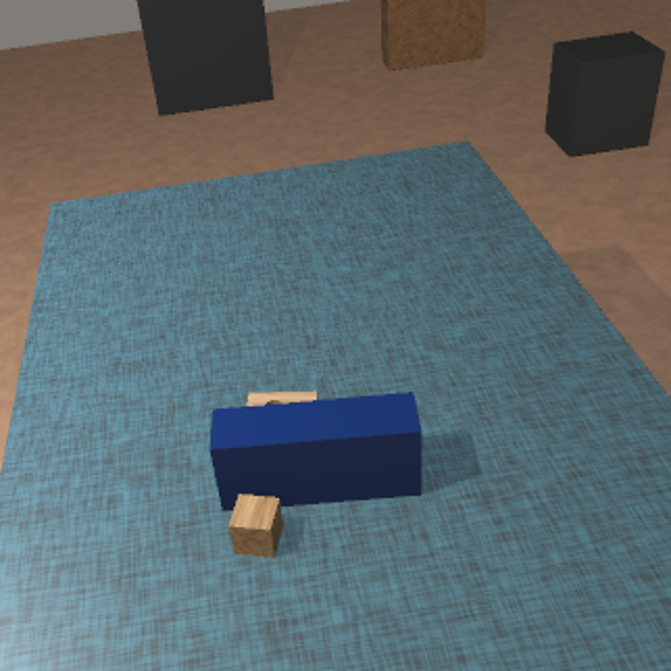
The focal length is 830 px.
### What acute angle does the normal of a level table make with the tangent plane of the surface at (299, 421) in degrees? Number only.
90

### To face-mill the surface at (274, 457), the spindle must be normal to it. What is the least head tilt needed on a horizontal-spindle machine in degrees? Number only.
0

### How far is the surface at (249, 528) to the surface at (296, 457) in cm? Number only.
9.0

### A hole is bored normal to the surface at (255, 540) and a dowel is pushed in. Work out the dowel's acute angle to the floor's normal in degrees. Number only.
90

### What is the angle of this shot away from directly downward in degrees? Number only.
54

